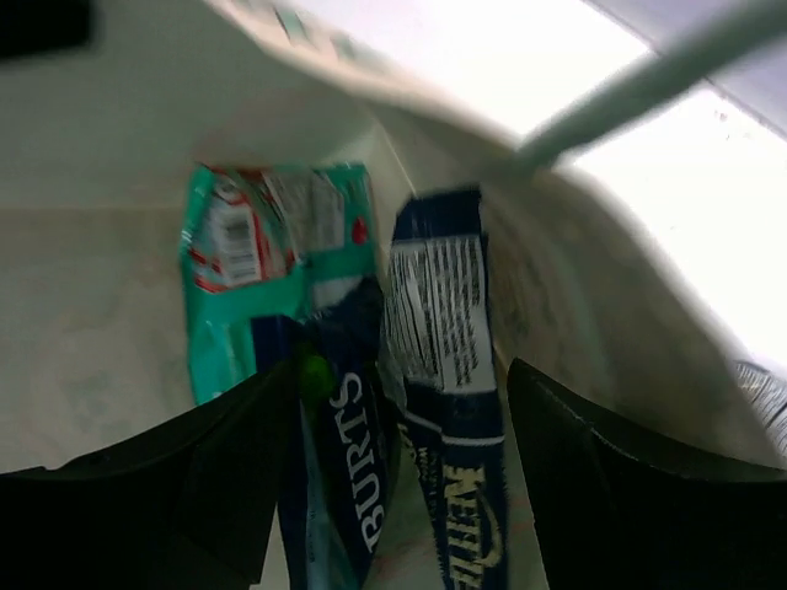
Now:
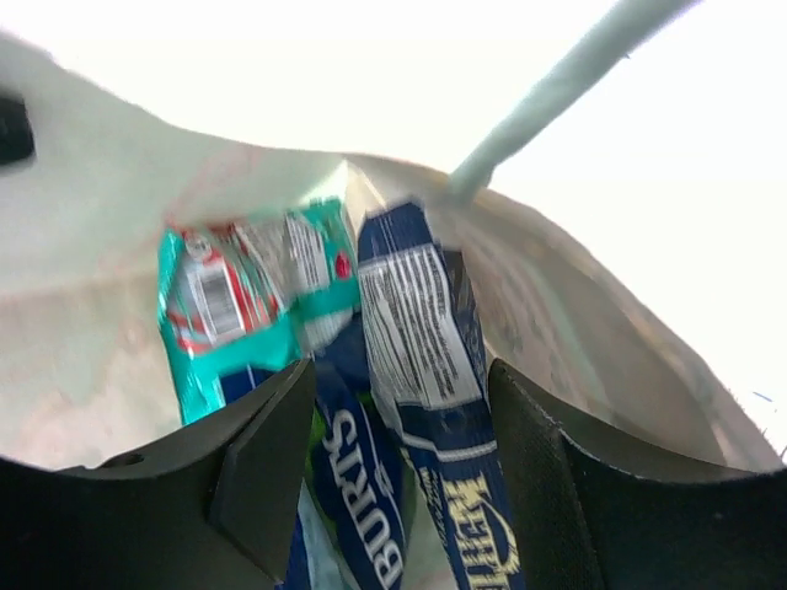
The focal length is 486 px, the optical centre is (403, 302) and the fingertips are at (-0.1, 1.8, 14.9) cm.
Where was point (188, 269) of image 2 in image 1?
[214, 209]
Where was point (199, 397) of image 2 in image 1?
[208, 337]
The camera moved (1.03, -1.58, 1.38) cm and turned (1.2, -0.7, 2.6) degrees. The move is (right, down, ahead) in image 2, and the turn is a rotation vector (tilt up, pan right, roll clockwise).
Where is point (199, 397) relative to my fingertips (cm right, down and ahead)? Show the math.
Same point in image 1: (208, 337)
Lens distortion: small
Corrected for the turn = (208, 337) rotated by (-1.2, 0.7, -2.6) degrees = (217, 356)
Shift in y = 356 - 397 = -41 px
Pixels from centre = 356 - 302 = 54 px
Depth = (focal length * move down - pixels from centre * move ahead) / shift = (486 * (-1.58) - 54 * 1.38) / (-41) = (-767.88 - 74.52) / (-41) = -842.4 / (-41) = 20.5 cm
Right of the camera = (x - centre x) * depth / focal length = (199 - 403) * 20.5 / 486 = -8.6 cm
Down from the camera = (y - centre y) * depth / focal length = (397 - 302) * 20.5 / 486 = 4.0 cm
Offset = (right, down, depth) - fingertips = (-8.6, 4.0, 20.5) - (-0.1, 1.8, 14.9) = (-8.5, 2.2, 5.6) cm
Between the fingers? no
